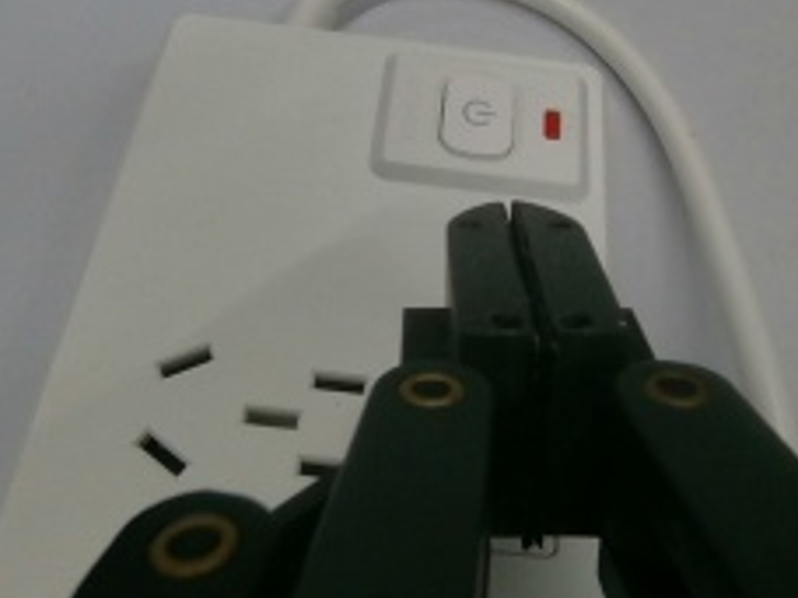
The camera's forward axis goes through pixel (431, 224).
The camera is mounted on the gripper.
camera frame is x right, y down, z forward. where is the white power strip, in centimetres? [-1.9, -1.5, 13.6]
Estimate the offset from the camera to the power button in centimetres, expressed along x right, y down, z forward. [0.9, -2.1, 14.0]
